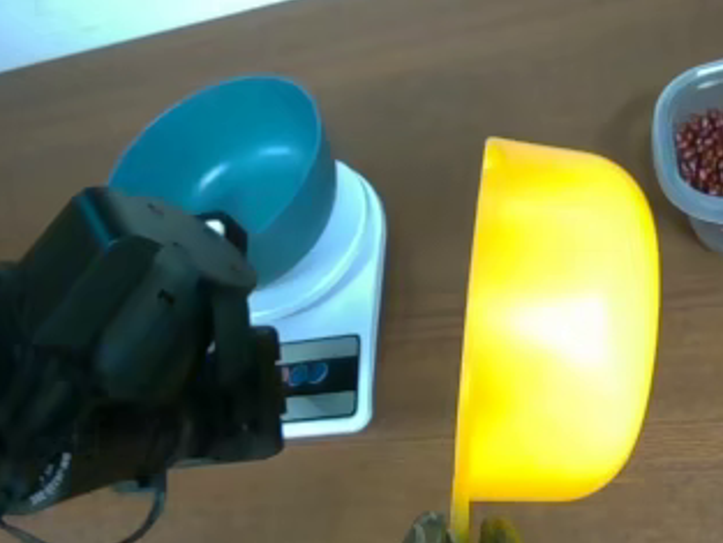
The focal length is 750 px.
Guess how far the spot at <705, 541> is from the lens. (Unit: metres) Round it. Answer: Approximately 0.37 metres
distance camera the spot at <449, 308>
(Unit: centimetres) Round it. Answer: Approximately 51 centimetres
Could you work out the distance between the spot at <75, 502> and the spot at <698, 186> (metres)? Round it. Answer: Approximately 0.46 metres
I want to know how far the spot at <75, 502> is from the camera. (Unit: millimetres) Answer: Approximately 545 millimetres
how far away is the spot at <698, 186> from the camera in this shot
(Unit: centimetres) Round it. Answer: Approximately 42 centimetres
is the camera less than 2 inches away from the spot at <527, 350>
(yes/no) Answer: No
